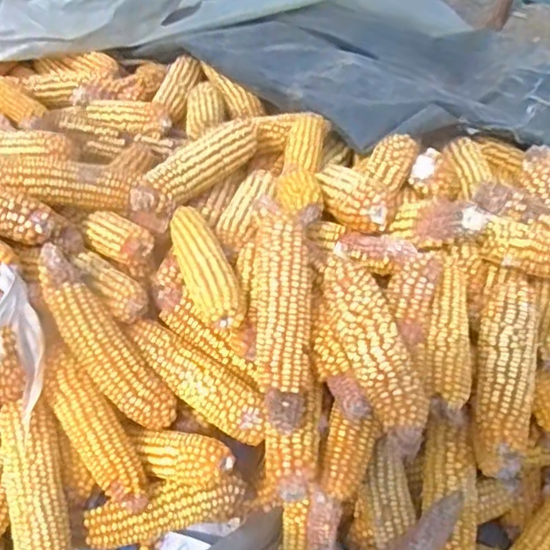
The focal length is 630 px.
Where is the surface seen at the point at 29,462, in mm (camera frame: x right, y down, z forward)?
(-217, 165, 522)

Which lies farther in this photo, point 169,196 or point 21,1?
point 21,1

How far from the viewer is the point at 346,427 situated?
1.859 feet

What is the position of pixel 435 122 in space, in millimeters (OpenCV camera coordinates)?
(189, -177, 796)

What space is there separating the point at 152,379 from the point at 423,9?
79.9 cm

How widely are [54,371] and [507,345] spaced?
41.3 cm

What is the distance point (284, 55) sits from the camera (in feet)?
2.997

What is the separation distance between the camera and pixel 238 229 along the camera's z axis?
667 millimetres

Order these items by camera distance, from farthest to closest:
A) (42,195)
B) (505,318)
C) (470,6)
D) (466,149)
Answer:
1. (470,6)
2. (466,149)
3. (42,195)
4. (505,318)

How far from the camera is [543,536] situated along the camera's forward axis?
0.595 metres

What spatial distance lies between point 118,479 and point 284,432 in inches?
6.31

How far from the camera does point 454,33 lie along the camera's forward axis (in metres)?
1.072

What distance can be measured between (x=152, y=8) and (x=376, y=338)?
30.09 inches

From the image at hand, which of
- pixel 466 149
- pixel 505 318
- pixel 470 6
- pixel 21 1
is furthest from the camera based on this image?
pixel 470 6

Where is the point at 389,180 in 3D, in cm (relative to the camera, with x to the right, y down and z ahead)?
(12.9, -10.5, 75.2)

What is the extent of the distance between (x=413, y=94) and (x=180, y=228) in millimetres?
379

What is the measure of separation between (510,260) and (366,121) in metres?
0.257

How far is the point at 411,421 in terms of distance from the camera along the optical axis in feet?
1.614

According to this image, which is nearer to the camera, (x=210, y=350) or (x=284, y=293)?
(x=284, y=293)

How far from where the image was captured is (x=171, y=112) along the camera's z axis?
2.900 ft

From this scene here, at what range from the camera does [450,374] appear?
55.9cm

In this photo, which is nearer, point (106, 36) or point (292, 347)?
point (292, 347)

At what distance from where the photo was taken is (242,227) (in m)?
0.667
